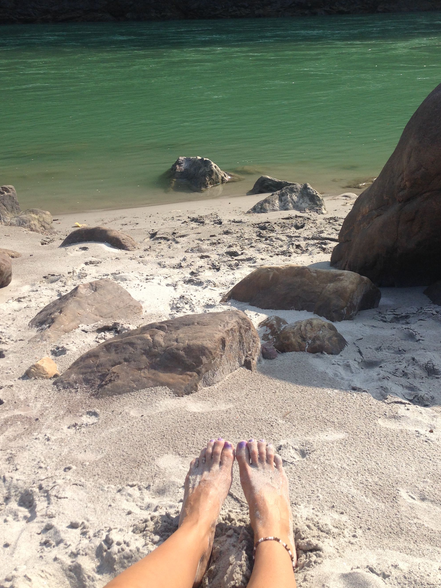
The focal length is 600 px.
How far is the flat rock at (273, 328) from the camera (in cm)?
290.0
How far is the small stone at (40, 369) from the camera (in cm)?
254.7
